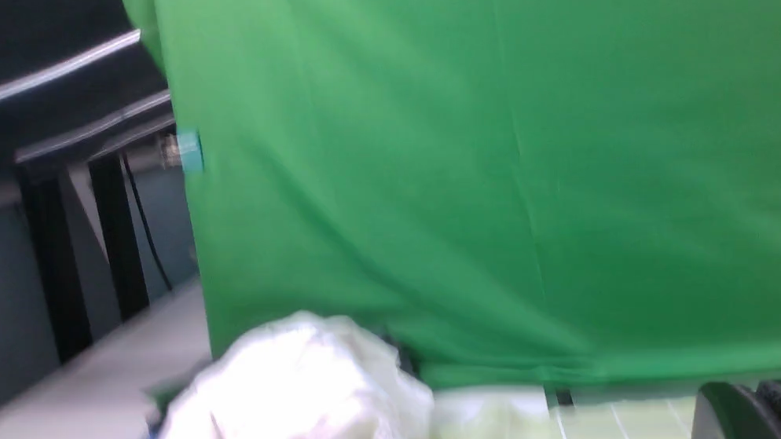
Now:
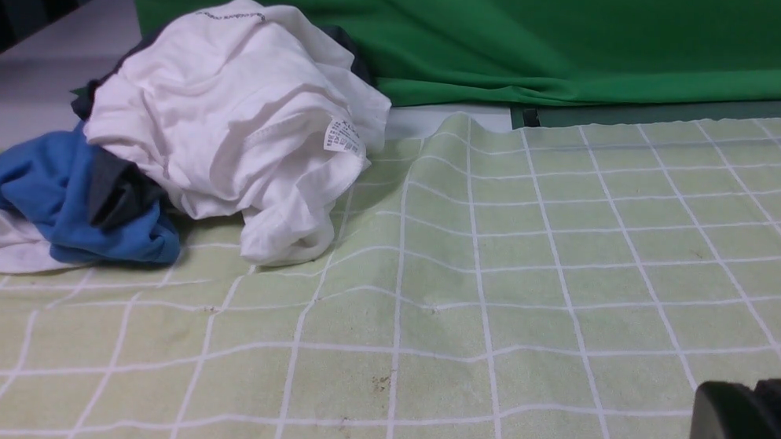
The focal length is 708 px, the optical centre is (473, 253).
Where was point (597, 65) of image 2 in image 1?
[621, 343]
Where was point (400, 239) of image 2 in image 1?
out of view
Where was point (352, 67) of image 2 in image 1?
[397, 364]
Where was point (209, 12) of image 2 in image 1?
[273, 327]
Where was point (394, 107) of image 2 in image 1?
[436, 396]
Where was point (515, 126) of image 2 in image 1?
[550, 405]
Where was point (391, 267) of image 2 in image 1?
out of view
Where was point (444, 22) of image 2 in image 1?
[477, 315]
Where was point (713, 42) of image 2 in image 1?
[726, 317]
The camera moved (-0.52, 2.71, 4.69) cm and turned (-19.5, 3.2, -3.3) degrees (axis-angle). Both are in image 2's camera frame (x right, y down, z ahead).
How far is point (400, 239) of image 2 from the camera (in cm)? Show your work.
In image 1: out of view, so can't triangulate
Depth ≈ 41.1 cm
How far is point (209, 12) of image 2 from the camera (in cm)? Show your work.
In image 1: (273, 327)
Lens distortion: small
Corrected for the turn = (273, 327) rotated by (19.5, -3.2, 3.3) degrees = (226, 68)
Parallax in y = 68 - 12 = 56 px
Pixels from centre = 68 - 253 = -185 px
Depth = (focal length * move down - pixels from centre * move ahead) / parallax = (708 * 2.71 - (-185) * 4.69) / 56 = (1918.68 - (-867.65)) / 56 = 2786.33 / 56 = 49.8 cm
